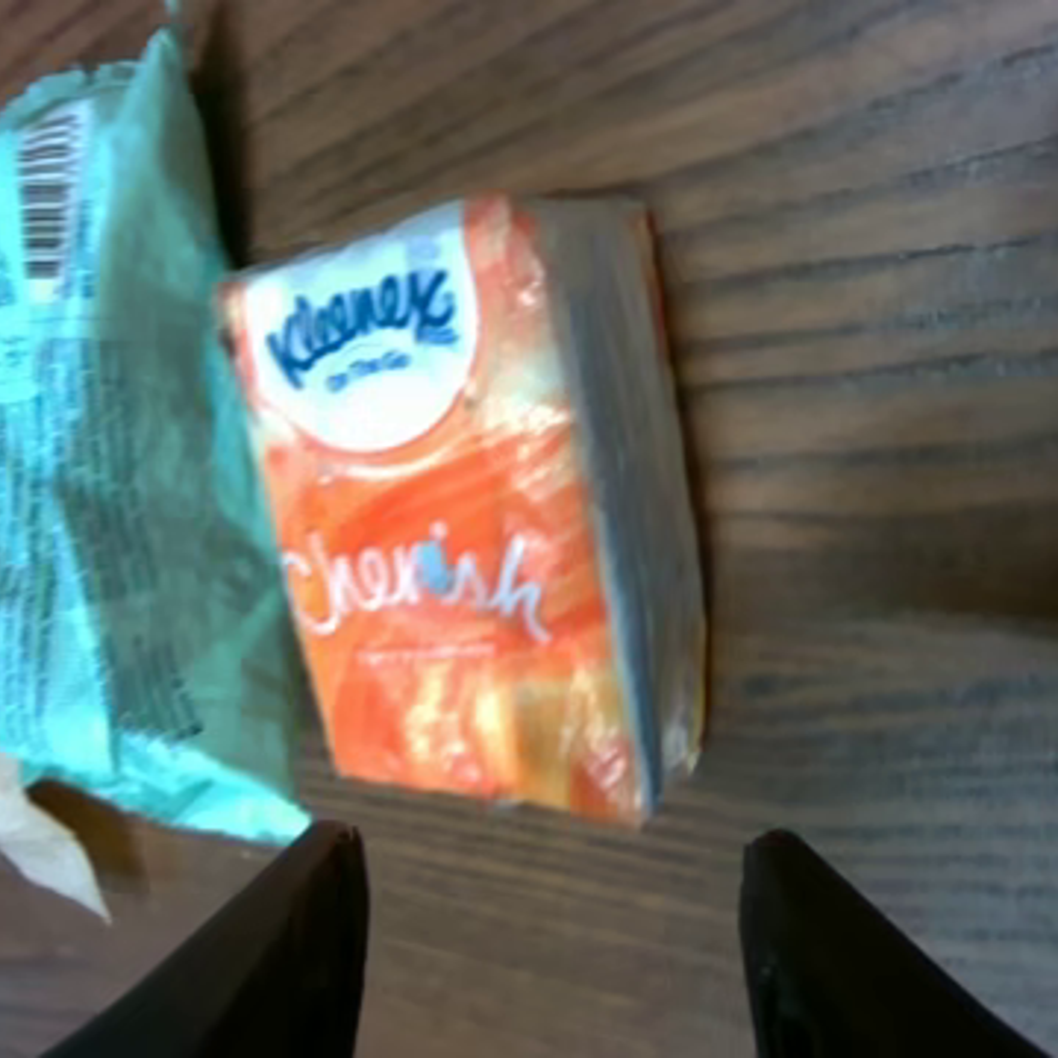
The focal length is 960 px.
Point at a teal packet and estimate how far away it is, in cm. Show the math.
Location: (136, 674)
Endpoints: (24, 92), (159, 817)
Size in the image = √((159 - 24)² + (817 - 92)²) = 737 px
Real size ≈ 12.0 cm
Depth = focal length · real size / size in the image = 960 · 12.0 / 737 = 15.6 cm
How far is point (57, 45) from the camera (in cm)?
16.1
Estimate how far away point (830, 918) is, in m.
0.072
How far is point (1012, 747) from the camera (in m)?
0.113
